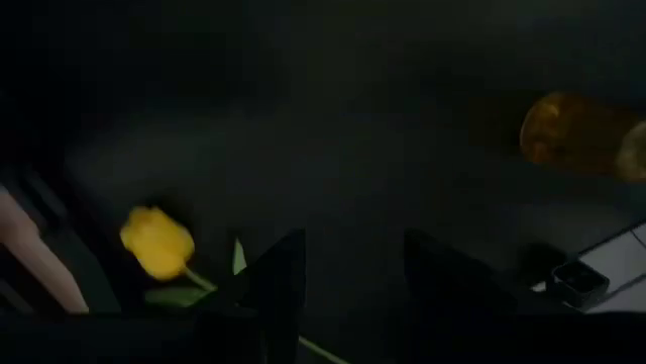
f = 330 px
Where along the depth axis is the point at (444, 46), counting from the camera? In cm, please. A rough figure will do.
I'd say 28 cm.

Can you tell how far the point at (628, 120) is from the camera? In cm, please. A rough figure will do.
Around 24 cm.

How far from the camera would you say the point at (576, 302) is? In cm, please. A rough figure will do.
Maybe 33 cm.

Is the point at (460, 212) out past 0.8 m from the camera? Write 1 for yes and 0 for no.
0

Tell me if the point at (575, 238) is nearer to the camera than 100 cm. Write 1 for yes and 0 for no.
1

